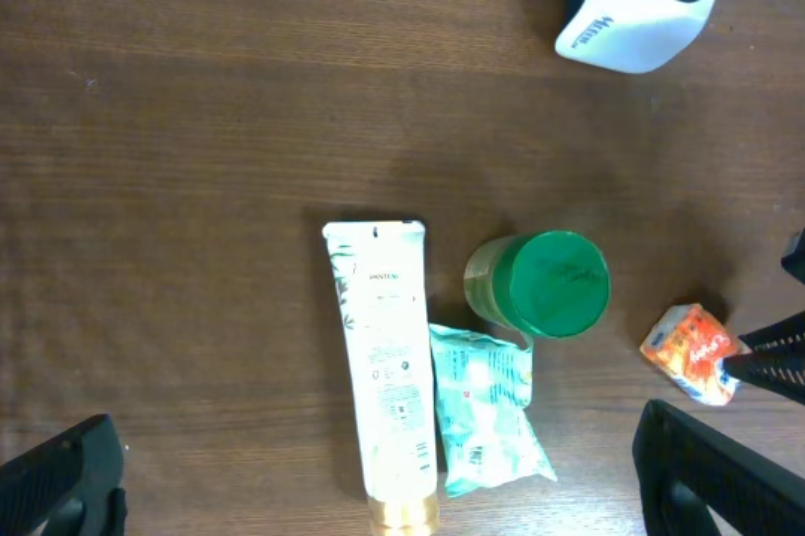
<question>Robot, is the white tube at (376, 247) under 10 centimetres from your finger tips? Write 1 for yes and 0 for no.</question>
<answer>0</answer>
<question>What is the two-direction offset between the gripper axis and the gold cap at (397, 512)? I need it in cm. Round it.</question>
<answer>right 2 centimetres; down 21 centimetres</answer>
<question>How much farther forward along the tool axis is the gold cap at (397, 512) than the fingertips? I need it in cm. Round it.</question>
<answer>14 centimetres</answer>
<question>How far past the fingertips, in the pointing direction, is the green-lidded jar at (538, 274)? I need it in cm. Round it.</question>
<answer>19 centimetres</answer>
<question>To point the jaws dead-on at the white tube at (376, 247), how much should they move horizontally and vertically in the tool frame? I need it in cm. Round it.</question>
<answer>right 1 centimetre; down 6 centimetres</answer>
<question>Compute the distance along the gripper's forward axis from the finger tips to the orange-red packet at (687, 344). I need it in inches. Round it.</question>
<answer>9 inches</answer>
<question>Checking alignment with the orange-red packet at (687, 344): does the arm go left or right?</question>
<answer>right</answer>
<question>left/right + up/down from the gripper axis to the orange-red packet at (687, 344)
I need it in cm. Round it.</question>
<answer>right 24 centimetres; down 14 centimetres</answer>
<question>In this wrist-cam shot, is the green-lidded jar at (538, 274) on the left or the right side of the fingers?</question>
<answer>right</answer>
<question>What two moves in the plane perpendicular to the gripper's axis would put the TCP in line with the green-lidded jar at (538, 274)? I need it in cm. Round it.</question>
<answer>right 10 centimetres; down 6 centimetres</answer>
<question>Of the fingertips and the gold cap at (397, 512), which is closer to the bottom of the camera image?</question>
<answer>the gold cap at (397, 512)</answer>
